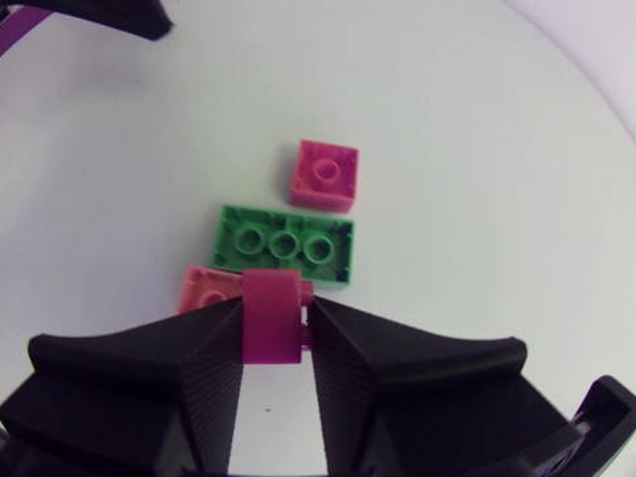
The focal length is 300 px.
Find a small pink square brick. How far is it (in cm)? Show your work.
Position in the image: (327, 160)
Opposite edges: (294, 171), (355, 182)
Apparent size = sqrt((355 - 294)^2 + (182 - 171)^2) = 62 px
Physical size ≈ 3.2 cm
Depth = focal length * physical size / apparent size = 300 * 3.2 / 62 = 15.5 cm
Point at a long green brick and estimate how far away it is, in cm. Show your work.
Position in the image: (265, 239)
Opposite edges: (216, 236), (351, 252)
Apparent size = sqrt((351 - 216)^2 + (252 - 236)^2) = 136 px
Physical size ≈ 6.4 cm
Depth = focal length * physical size / apparent size = 300 * 6.4 / 136 = 14.1 cm
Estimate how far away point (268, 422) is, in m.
0.13
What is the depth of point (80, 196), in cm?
17.0
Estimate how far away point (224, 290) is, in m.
0.14
